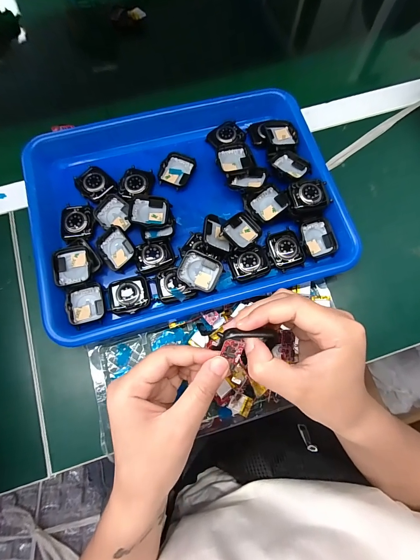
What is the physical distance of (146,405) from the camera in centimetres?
18.8

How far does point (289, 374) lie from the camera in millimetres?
185

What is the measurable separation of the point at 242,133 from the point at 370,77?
2.735ft

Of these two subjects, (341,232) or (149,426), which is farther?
(341,232)

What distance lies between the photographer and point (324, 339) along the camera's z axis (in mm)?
186

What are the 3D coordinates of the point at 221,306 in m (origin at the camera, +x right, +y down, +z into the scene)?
(0.012, 0.028, 0.295)

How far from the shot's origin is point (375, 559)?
198mm

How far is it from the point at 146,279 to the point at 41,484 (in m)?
0.773

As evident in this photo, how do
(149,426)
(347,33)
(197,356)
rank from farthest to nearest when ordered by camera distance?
1. (347,33)
2. (197,356)
3. (149,426)

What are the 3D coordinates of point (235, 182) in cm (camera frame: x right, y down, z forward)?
(2.9, -11.2, 32.3)

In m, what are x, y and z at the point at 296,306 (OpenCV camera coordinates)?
(0.057, 0.017, 0.185)

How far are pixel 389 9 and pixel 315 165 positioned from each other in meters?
0.780

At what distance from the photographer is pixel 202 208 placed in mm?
326

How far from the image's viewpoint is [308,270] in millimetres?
304

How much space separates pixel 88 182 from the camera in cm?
32.3

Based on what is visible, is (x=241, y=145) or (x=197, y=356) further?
(x=241, y=145)

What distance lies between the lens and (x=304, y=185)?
302 mm

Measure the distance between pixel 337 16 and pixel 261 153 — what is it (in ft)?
5.344

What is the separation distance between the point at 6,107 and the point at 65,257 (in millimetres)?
1633

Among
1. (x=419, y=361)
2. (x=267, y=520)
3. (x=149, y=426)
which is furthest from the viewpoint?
(x=419, y=361)

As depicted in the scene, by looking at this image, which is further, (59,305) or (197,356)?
(59,305)

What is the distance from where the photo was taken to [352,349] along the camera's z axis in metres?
0.184

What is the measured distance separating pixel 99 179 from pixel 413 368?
818mm
